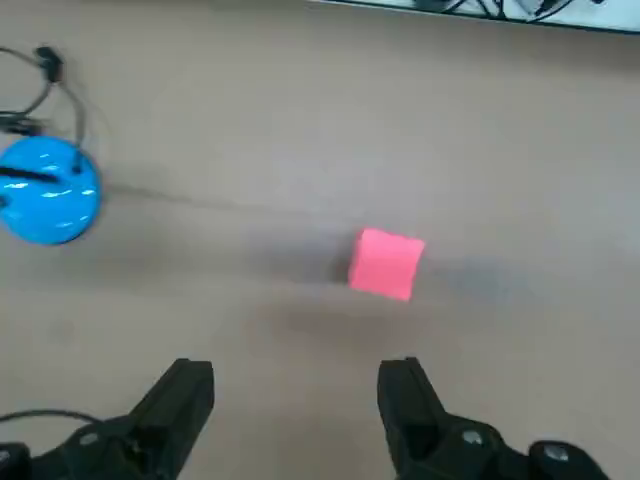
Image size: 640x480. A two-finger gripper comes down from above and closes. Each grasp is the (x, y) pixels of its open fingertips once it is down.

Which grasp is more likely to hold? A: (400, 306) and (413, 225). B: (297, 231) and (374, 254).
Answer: A

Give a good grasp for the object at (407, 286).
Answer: [[346, 253], [418, 269]]

